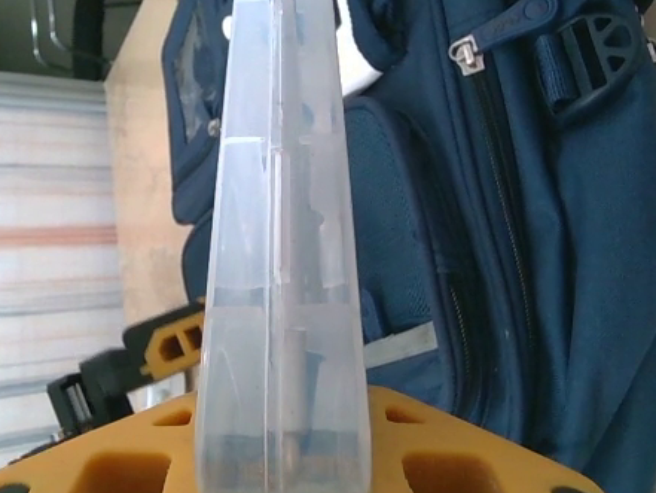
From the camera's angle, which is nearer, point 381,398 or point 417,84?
point 381,398

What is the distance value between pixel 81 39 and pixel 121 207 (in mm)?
2373

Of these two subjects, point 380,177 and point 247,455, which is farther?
point 380,177

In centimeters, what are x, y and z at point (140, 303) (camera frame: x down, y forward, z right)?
(7.8, 80.3, -26.1)

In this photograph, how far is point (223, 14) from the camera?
0.348 meters

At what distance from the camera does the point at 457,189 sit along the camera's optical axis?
222 mm

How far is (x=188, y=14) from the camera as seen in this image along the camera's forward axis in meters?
0.414

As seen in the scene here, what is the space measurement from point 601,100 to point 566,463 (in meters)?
0.121

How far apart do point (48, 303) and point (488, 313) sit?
818 millimetres

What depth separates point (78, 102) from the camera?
0.957 meters

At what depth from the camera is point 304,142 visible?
0.080m

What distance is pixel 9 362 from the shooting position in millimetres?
826

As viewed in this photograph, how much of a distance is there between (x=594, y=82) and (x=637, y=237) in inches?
2.03

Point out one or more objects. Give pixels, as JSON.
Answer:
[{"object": "clear case", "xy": [278, 224]}]

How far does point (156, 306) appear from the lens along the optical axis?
746 millimetres

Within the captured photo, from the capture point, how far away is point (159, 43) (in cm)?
70.8

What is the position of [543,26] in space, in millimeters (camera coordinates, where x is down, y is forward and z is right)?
(-76, 201, 74)
